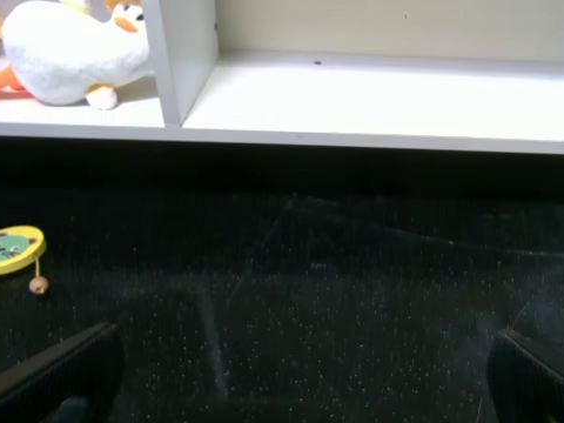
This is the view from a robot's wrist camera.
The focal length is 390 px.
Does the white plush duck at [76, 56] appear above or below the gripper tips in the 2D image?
above
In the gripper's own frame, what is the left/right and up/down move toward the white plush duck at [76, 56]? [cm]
left by 17.4 cm / up by 4.3 cm
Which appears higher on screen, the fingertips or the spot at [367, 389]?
the fingertips
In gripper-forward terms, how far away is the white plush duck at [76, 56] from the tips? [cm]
22.8 cm
